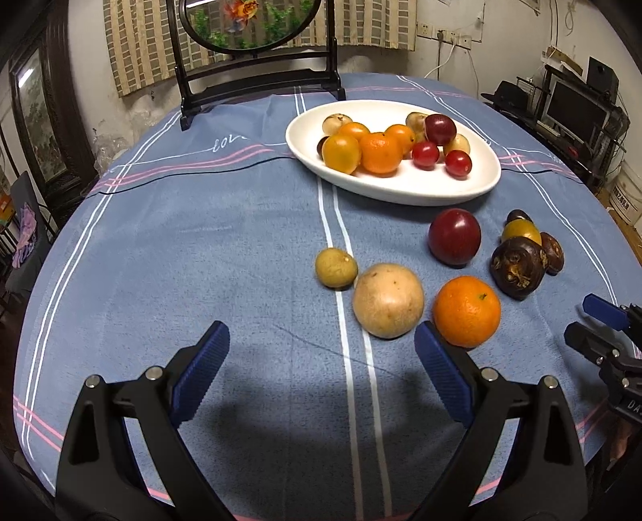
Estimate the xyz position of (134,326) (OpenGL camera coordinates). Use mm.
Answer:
(-142, -55, -143)

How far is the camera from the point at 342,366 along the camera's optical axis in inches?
5.11

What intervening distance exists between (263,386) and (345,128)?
0.251m

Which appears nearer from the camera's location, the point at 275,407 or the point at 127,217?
the point at 275,407

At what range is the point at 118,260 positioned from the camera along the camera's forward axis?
0.184 meters

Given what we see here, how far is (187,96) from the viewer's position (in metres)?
0.410

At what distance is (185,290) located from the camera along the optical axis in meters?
0.164

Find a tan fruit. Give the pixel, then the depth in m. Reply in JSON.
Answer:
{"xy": [336, 267], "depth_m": 0.152}

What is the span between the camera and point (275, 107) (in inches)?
16.11

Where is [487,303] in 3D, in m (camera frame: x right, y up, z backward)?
(0.093, -0.028, -0.114)

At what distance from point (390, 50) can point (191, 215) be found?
122.2 centimetres

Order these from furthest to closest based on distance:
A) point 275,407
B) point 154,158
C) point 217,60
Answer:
1. point 217,60
2. point 154,158
3. point 275,407

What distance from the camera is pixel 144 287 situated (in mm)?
166

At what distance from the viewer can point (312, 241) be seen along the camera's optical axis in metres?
0.190

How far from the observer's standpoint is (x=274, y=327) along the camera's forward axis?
146mm

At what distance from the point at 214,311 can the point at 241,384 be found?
55mm

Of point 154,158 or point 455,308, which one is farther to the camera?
point 154,158

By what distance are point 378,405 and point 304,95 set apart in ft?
1.902
